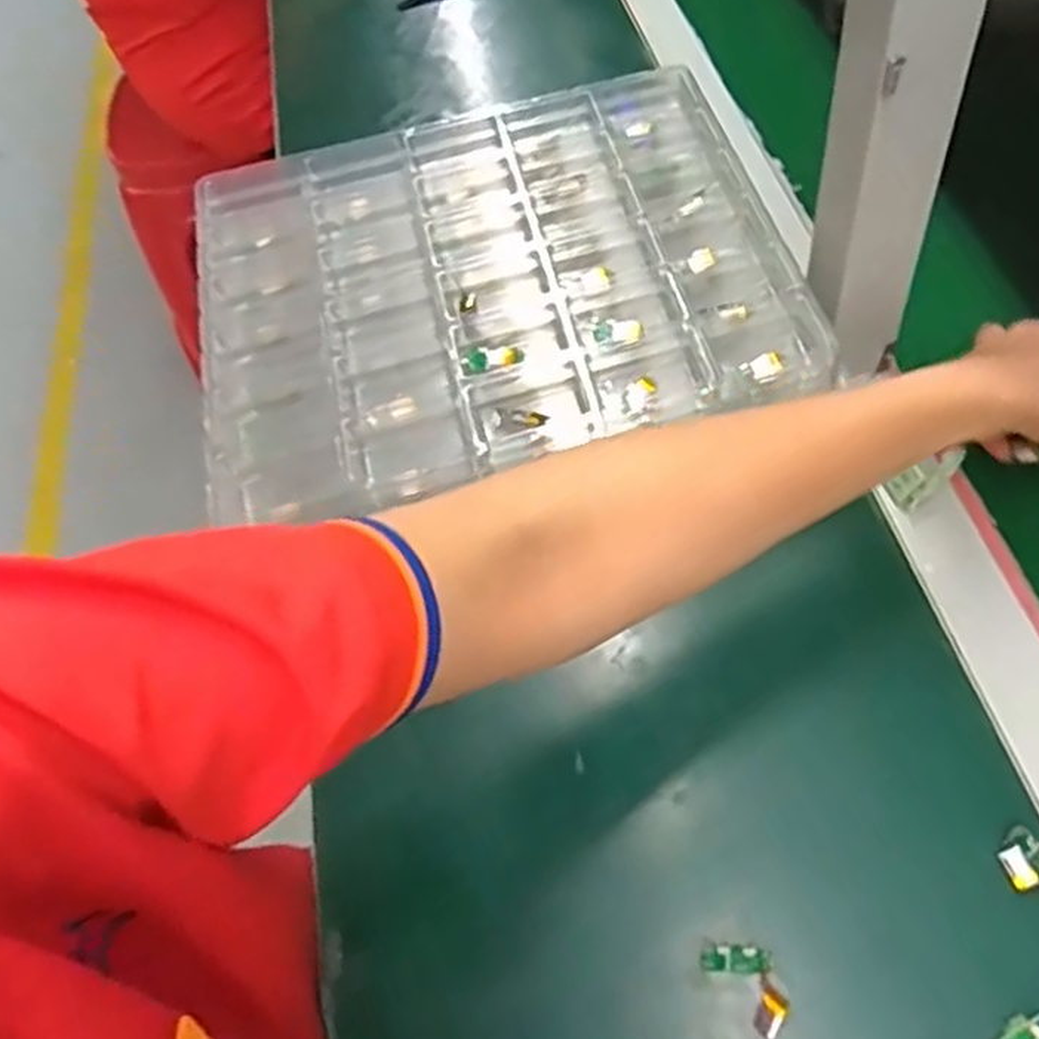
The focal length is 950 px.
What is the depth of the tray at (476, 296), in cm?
50.5
